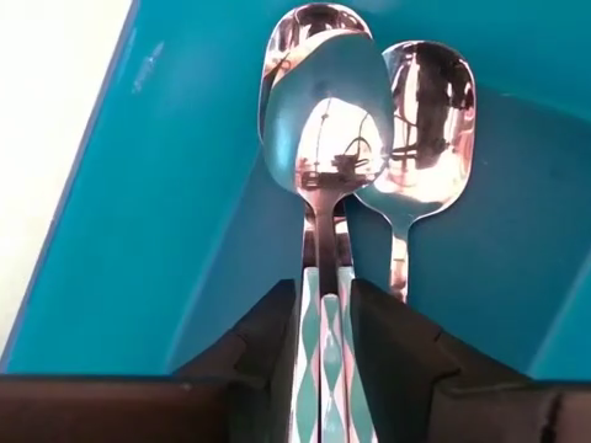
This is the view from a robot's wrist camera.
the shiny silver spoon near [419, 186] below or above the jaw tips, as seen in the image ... Above
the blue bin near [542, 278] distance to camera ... 123 millimetres
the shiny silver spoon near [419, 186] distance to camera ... 125 millimetres
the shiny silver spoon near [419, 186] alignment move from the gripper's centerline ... Right: 32 millimetres; up: 24 millimetres
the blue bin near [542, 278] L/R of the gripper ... Right
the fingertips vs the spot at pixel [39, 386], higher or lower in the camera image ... Higher
